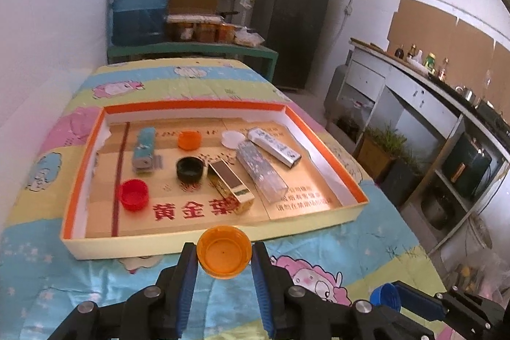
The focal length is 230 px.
The orange-rimmed shallow box at <82, 170> lies, in relation to the white lid, on the left side of it in the image.
camera-frame move from the white lid at <233, 138> to the red cap at <133, 194>: 4.0 inches left, 2.8 inches down and 2.9 inches back
Since the black cap at <189, 170> won't move, the orange-rimmed shallow box at <82, 170> must go to the right in the image to meet it.
For the fridge at <288, 16> to get to the black cap at <189, 170>, it must be dragged across the image to the left.
Pushing the fridge at <288, 16> to the black cap at <189, 170> moves it, in depth from the camera, closer
To reach the orange-rimmed shallow box at <82, 170>, the orange bottle cap at <223, 252> would have to move horizontally in the image, toward the left.
toward the orange bottle cap at <223, 252>, the camera-relative depth direction for the black cap at <189, 170>: closer
